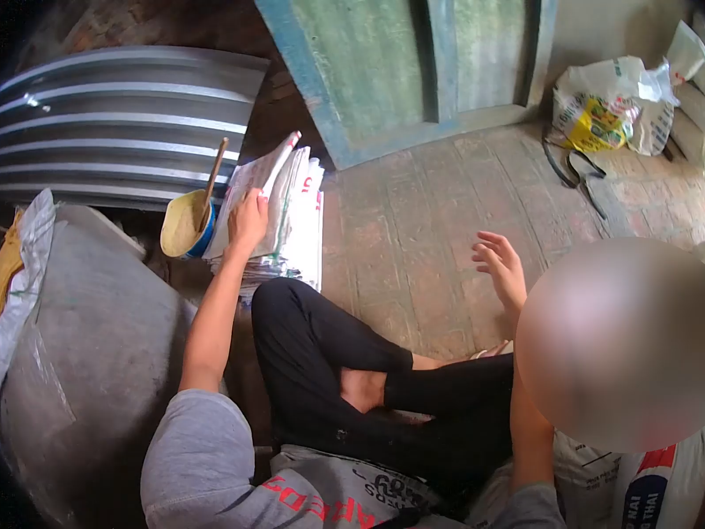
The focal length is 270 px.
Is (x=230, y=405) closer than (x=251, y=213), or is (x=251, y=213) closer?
(x=230, y=405)

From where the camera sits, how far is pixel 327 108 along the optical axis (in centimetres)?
62.8

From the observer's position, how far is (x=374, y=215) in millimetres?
770

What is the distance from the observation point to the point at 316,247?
2.466 feet

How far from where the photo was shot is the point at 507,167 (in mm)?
713

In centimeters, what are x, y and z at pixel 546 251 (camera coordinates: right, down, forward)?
(51.6, -3.8, 58.7)

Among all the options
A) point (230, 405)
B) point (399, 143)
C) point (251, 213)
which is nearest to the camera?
point (230, 405)

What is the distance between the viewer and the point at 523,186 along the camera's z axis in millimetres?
675

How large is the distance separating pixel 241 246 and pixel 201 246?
1.064 feet

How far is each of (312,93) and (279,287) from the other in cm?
47.2

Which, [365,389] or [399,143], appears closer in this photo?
[365,389]

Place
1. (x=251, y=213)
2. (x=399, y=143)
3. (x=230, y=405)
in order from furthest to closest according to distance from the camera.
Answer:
1. (x=399, y=143)
2. (x=251, y=213)
3. (x=230, y=405)

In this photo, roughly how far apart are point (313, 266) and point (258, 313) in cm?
25.4

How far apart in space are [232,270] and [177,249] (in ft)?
1.645

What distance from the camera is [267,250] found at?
578mm

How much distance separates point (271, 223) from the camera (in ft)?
2.012

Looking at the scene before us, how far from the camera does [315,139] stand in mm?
865

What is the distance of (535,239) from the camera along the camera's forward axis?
612 millimetres

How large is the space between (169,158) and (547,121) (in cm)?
131.4

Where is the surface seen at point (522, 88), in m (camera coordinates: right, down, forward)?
(0.553, -0.598, 0.627)

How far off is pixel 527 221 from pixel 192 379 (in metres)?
0.843

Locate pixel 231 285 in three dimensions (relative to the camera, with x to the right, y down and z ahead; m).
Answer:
(-0.205, 0.034, 0.425)
